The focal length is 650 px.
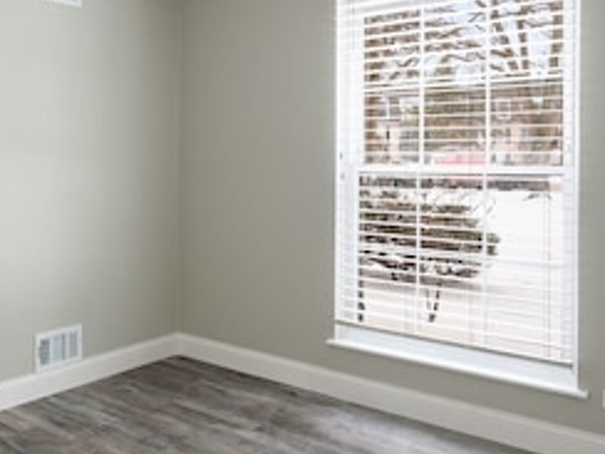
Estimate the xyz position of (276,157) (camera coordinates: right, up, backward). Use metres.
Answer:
(-0.19, 0.44, -3.94)

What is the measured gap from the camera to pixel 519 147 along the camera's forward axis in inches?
126

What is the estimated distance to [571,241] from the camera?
3117 millimetres

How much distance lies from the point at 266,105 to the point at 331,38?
57cm

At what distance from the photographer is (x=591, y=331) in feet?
10.2

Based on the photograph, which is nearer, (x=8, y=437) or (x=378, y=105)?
(x=8, y=437)

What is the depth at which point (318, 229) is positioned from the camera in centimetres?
384

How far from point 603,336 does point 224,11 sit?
2744 mm

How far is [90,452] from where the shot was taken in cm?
293

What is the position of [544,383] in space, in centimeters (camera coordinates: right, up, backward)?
(106, -68, -324)

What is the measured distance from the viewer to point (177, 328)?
448cm

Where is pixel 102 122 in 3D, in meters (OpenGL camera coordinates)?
(-1.25, 0.65, -3.81)

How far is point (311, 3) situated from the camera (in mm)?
3718

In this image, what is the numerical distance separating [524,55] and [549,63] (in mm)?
113

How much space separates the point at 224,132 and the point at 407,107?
4.04 feet

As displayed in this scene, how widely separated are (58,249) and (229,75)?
1.53m

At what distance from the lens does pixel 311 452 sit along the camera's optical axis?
310 centimetres

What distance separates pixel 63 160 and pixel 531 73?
250cm

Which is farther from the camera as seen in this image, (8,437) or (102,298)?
(102,298)

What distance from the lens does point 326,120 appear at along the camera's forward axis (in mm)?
3737
